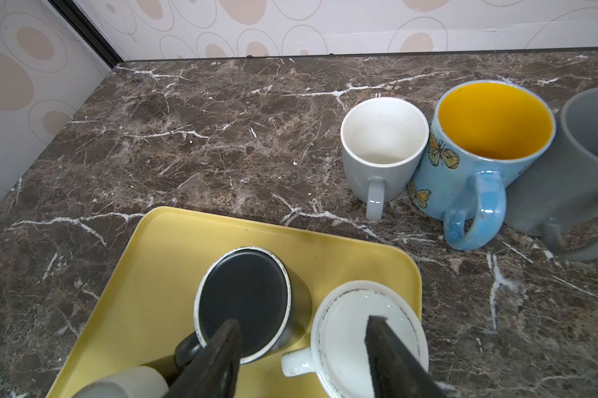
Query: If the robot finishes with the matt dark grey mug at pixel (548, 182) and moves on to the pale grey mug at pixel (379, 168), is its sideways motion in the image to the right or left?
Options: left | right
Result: left
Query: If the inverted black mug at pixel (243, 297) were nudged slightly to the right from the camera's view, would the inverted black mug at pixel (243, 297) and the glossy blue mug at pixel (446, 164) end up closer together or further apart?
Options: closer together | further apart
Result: closer together
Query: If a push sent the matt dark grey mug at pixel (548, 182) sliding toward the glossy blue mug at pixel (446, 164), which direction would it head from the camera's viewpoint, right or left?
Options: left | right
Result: left
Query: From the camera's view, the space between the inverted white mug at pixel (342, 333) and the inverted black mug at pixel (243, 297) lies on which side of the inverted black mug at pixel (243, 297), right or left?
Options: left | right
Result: right
